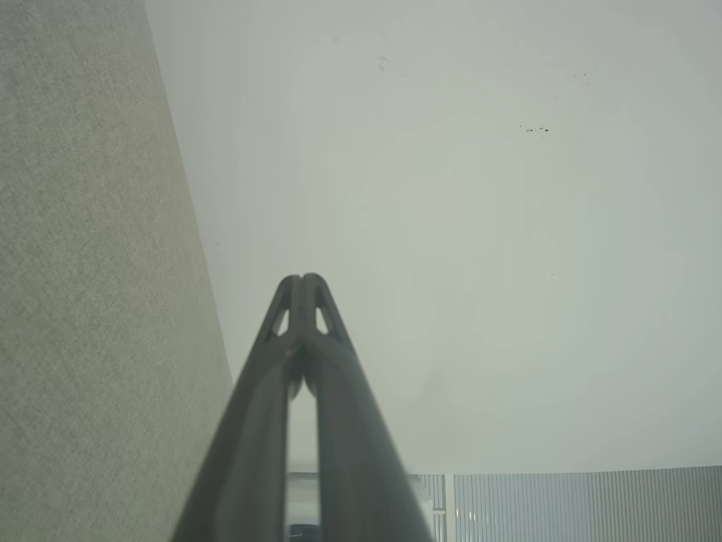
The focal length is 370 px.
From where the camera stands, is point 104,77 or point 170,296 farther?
point 170,296

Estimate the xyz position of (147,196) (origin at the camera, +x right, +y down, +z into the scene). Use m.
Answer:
(-0.166, -0.059, 0.267)

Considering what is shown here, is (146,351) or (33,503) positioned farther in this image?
(146,351)

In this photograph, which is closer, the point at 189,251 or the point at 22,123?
the point at 22,123

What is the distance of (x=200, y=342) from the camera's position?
384 mm

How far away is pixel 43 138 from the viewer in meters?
0.160

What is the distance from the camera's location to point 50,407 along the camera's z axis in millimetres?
170

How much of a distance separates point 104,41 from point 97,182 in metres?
0.094

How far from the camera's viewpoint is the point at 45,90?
0.159 meters

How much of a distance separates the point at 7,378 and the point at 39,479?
0.061 m

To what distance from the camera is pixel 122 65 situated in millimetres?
228

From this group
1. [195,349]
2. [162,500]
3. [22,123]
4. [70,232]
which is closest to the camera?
[22,123]

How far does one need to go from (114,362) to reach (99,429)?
41 mm

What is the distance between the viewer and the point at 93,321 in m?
0.202

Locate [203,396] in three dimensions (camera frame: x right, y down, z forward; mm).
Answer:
(-175, 139, 394)

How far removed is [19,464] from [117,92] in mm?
224

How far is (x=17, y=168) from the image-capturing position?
14.5cm

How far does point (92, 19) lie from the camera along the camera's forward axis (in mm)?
194

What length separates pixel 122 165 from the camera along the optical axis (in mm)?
230

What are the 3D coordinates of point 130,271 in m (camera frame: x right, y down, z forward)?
(-0.162, 0.000, 0.241)

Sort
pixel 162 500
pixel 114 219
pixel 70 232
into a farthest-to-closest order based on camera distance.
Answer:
pixel 162 500 > pixel 114 219 > pixel 70 232

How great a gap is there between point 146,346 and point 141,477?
0.099 metres
